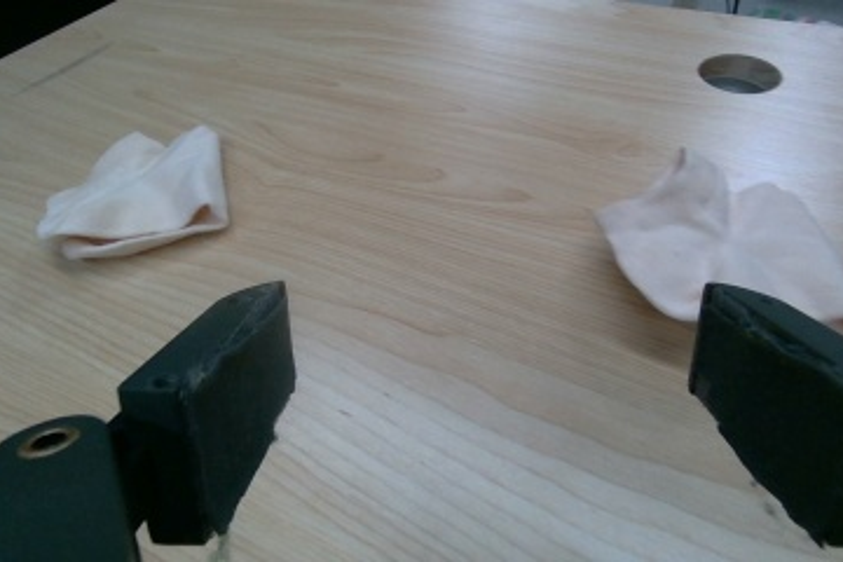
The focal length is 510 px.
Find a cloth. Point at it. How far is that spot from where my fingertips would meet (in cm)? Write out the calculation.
Where the fingertips would meet: pixel (491, 310), depth ~ 11.2 cm
Cloth: pixel (151, 200), depth ~ 28.0 cm
Ahead = object depth - fingertip depth = 28.0 - 11.2 = 16.8 cm
Right of the fingertips ~ -17.5 cm
Down from the fingertips ~ -5.1 cm
Distance = sqrt(ahead**2 + right**2 + down**2) = sqrt(16.8**2 + (-17.5)**2 + (-5.1)**2) = 24.8 cm
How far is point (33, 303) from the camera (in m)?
0.25
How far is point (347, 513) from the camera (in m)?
0.17
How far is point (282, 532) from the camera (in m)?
0.17
